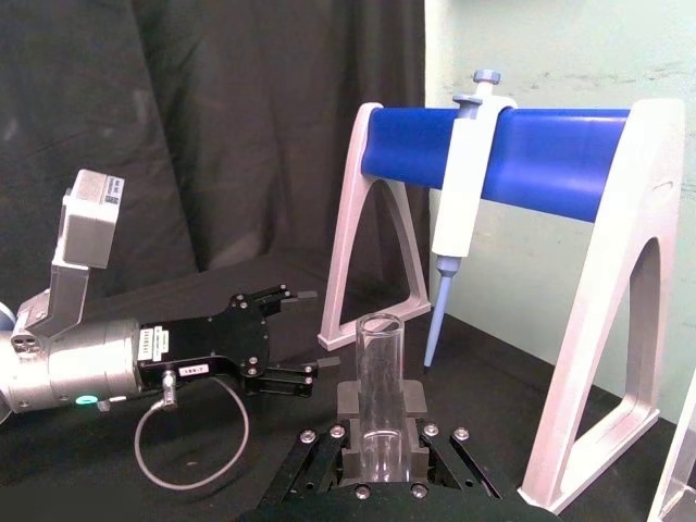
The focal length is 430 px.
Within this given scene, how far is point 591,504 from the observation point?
1.053 ft

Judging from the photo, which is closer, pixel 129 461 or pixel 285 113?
pixel 129 461

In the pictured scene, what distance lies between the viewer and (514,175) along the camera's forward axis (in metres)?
0.312

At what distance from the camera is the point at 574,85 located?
0.636 metres

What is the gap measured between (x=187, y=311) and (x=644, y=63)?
28.18 inches

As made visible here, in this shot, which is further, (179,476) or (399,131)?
(399,131)

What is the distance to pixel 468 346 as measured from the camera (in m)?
0.520

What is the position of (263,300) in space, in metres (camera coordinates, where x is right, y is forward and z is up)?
(-0.075, 0.383, -0.035)

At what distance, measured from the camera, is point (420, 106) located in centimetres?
82.5

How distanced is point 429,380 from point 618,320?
1.397ft

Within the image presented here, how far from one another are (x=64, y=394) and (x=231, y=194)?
1.650ft

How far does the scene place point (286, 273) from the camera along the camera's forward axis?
73.3 cm

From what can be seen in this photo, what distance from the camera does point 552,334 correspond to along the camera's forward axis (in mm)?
806

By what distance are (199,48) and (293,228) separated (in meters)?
0.343

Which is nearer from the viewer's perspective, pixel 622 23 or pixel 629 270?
pixel 629 270

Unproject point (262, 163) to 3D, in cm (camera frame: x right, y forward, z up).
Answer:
(-15.0, 75.8, 17.4)

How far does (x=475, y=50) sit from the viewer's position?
74.3 centimetres

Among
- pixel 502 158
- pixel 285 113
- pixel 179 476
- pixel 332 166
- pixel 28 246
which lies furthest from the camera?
pixel 332 166

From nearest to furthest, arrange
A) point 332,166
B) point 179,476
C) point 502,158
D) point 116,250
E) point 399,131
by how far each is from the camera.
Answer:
point 502,158, point 179,476, point 399,131, point 116,250, point 332,166

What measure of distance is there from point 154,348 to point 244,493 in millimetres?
139

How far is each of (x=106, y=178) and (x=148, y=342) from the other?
136mm

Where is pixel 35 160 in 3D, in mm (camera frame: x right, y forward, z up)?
(-425, 578, 138)

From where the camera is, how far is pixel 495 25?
702 mm
